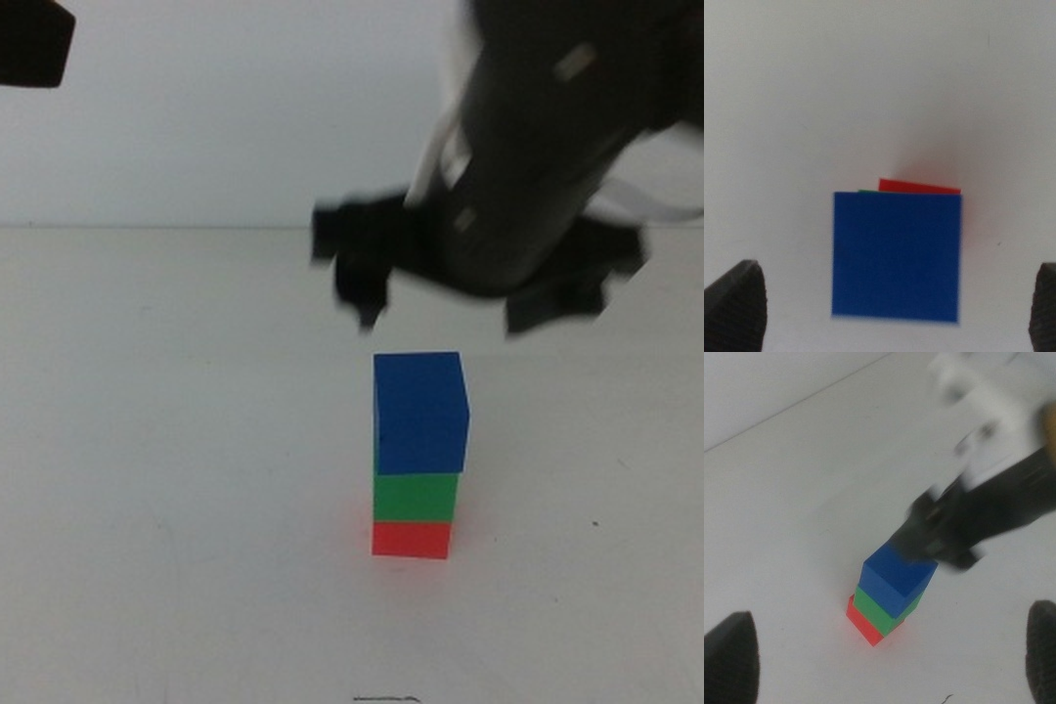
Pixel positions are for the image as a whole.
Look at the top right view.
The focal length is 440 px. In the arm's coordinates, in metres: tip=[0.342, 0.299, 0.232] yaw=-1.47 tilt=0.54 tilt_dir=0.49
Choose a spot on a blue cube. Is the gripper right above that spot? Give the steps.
Blue cube: pixel (897, 256)
Where the gripper would land: (926, 273)
Gap right in the image ≈ -0.010 m
Gap up in the image ≈ 0.006 m
Image right, in the arm's axes = (cos(yaw), sin(yaw)) = (cos(-1.47), sin(-1.47)) = (0.101, -0.995)
Image up, in the arm's axes = (-sin(yaw), cos(yaw)) = (0.995, 0.101)
Move = gap right × image right + gap up × image up = -0.010 × (0.101, -0.995) + 0.006 × (0.995, 0.101) = (0.005, 0.011) m
Goal = tip + move = (0.342, 0.299) + (0.005, 0.011) = (0.347, 0.310) m
Length of the move = √(0.005² + 0.011²) = 0.012 m
Lined up (within 0.02 m)? 0.012 < 0.02, so yes
